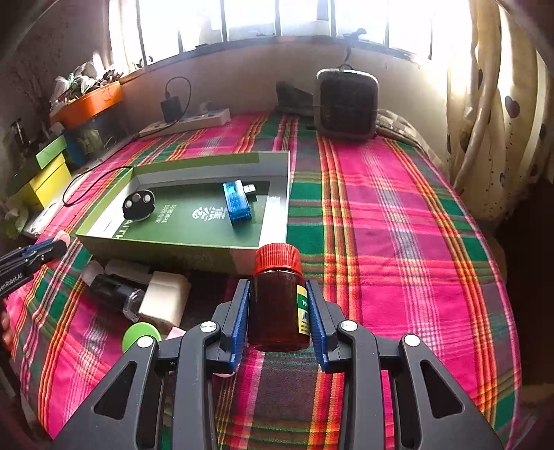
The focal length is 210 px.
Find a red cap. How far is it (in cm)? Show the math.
Location: (278, 259)
Edge pixels: (255, 259), (299, 259)
Apparent size = 299 - 255 = 44 px
Real size ≈ 2.5 cm
Depth = focal length · real size / apparent size = 210 · 2.5 / 44 = 11.9 cm
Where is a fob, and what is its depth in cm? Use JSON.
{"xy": [139, 205], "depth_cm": 22.1}
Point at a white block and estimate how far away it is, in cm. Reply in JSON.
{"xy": [165, 299], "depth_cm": 13.7}
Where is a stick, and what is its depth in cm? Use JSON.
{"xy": [236, 204], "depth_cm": 20.8}
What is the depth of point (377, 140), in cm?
36.5
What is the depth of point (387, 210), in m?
0.22
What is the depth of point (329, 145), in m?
0.34
